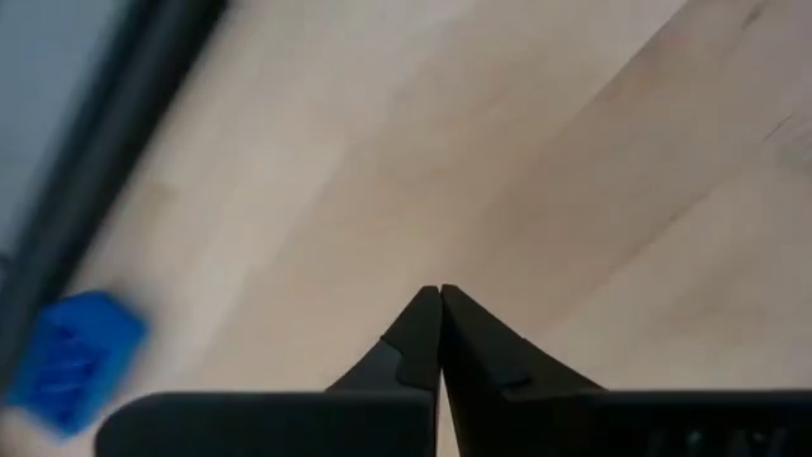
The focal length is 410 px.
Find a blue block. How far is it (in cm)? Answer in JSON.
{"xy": [89, 331], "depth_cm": 17.4}
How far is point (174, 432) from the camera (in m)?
0.035
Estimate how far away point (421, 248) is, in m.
0.148
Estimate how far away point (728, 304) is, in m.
0.133
